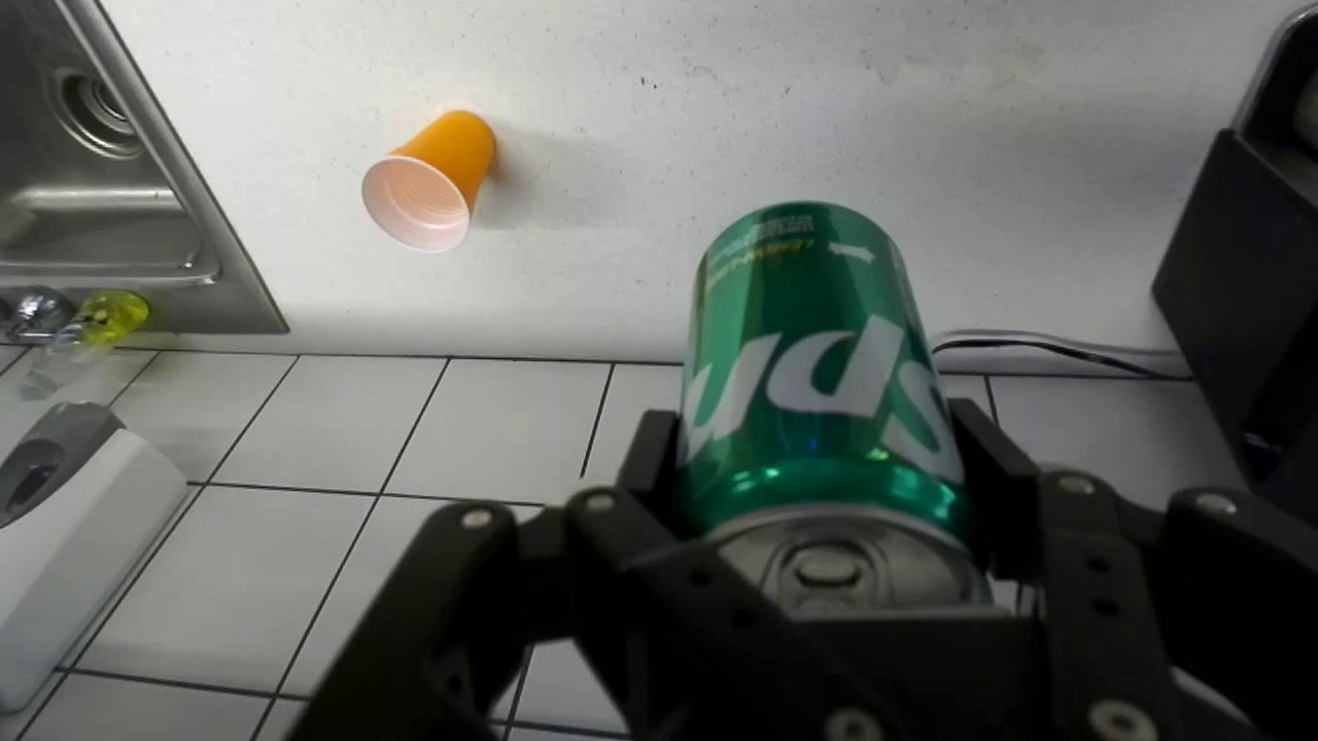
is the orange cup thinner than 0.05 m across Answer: No
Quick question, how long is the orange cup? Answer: Tip to tip, the orange cup measures about 0.120 m.
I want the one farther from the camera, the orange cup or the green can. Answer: Looking at the orange cup and the green can, the one further back is the orange cup.
